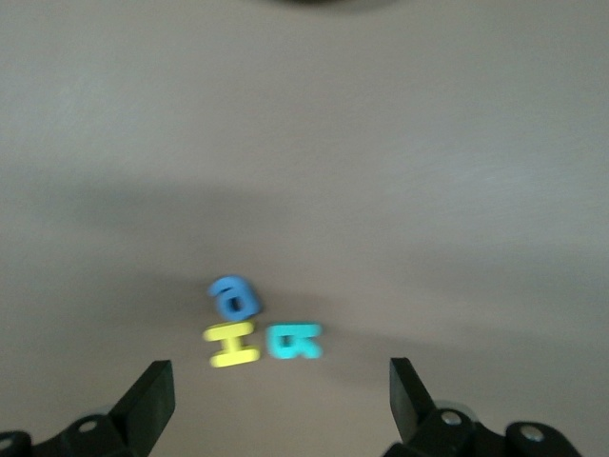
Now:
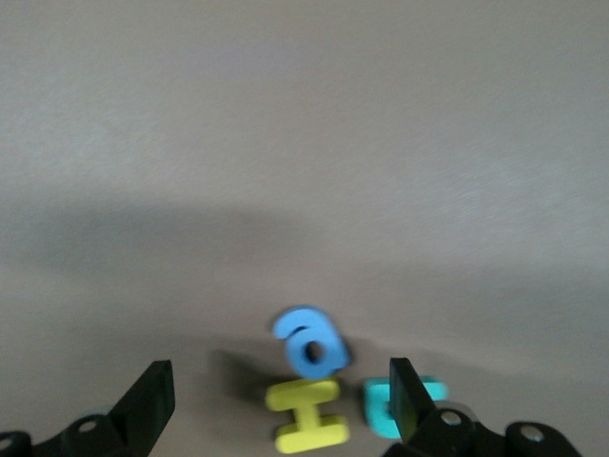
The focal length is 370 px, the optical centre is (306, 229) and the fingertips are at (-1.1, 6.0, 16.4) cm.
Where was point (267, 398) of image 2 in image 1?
[204, 332]
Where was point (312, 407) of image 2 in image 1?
[235, 339]
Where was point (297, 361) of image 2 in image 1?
[223, 310]
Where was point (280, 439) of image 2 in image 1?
[212, 358]
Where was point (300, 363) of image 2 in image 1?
[225, 311]
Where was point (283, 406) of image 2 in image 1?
[215, 337]
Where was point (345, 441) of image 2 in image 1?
[257, 360]
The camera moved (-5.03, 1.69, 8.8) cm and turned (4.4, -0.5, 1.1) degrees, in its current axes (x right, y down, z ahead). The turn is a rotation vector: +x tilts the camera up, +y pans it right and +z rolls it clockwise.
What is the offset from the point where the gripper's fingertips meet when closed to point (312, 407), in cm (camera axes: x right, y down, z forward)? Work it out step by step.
Match in image 1: (235, 339)
Lens distortion: small
Without the rotation = (235, 339) rotated by (-4.4, 0.5, -1.1) degrees = (239, 372)
Parallax in x = 239 − 312 = -73 px
Pixels from centre = 239 − 306 = -67 px
Depth = (focal length × move right − pixels from centre × move ahead) / parallax = (370 × (-5.03) − (-67) × 8.8) / (-73) = (-1861.1 − (-589.6)) / (-73) = -1271.5 / (-73) = 17.4 cm
Right of the camera = (x − centre x) × depth / focal length = (312 − 306) × 17.4 / 370 = 0.3 cm
Down from the camera = (y − centre y) × depth / focal length = (407 − 229) × 17.4 / 370 = 8.4 cm
Offset = (right, down, depth) − fingertips = (0.3, 8.4, 17.4) − (-1.1, 6.0, 16.4) = (1.4, 2.4, 1.0) cm
Between the fingers? no
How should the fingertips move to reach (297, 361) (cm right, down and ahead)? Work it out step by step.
Match in image 1: (223, 310)
Lens distortion: small
Without the rotation = (223, 310) rotated by (-4.4, 0.5, -1.1) degrees = (227, 342)
Parallax in x = 227 − 297 = -70 px
Pixels from centre = 227 − 306 = -79 px
Depth = (focal length × move right − pixels from centre × move ahead) / parallax = (370 × (-5.03) − (-79) × 8.8) / (-70) = (-1861.1 − (-695.2)) / (-70) = -1165.9 / (-70) = 16.7 cm
Right of the camera = (x − centre x) × depth / focal length = (297 − 306) × 16.7 / 370 = -0.4 cm
Down from the camera = (y − centre y) × depth / focal length = (361 − 229) × 16.7 / 370 = 6.0 cm
Offset = (right, down, depth) − fingertips = (-0.4, 6.0, 16.7) − (-1.1, 6.0, 16.4) = (0.7, 0.0, 0.3) cm
Between the fingers? yes
